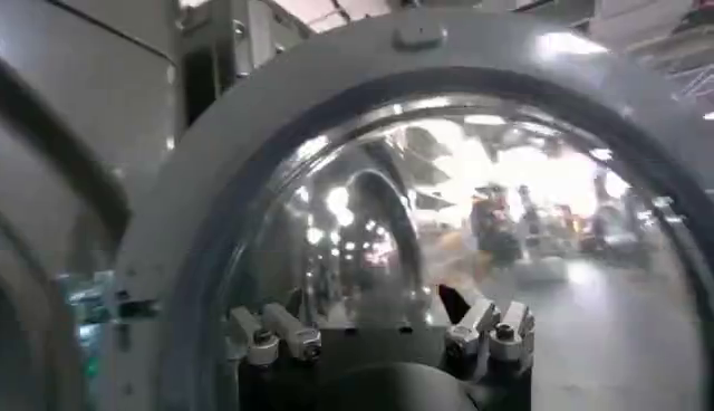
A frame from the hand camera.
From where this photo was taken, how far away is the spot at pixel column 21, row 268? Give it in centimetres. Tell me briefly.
Maybe 25.5 cm.
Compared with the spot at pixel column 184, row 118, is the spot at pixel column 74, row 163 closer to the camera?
Yes
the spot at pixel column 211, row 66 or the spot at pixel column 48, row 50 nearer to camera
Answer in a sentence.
The spot at pixel column 48, row 50 is nearer.
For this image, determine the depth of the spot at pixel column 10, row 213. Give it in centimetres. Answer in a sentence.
The spot at pixel column 10, row 213 sits about 25.0 cm away.
